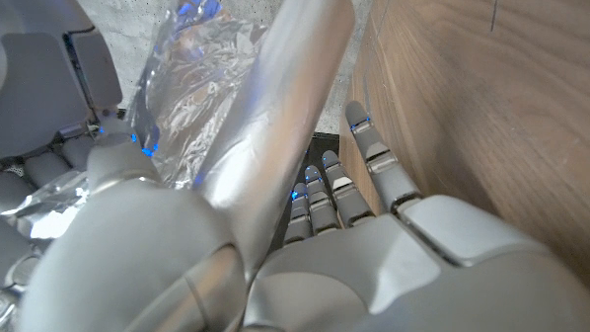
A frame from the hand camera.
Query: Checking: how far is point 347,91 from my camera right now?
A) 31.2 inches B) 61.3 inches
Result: A)
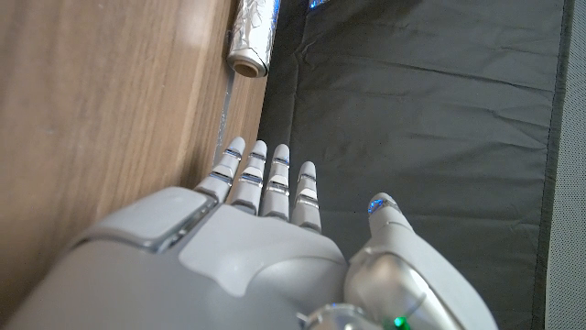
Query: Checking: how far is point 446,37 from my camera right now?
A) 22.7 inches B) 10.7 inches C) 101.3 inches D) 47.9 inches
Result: A)
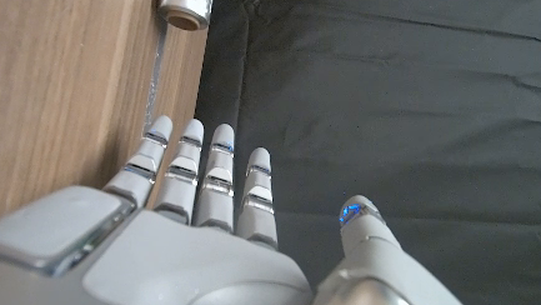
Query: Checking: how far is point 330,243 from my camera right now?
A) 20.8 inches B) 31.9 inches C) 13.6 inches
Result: A)
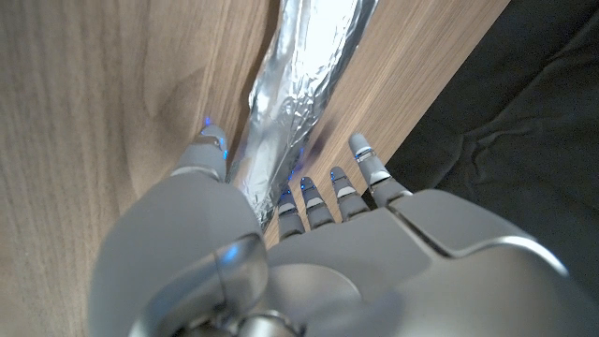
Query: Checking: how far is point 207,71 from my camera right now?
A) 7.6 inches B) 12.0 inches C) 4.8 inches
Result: C)
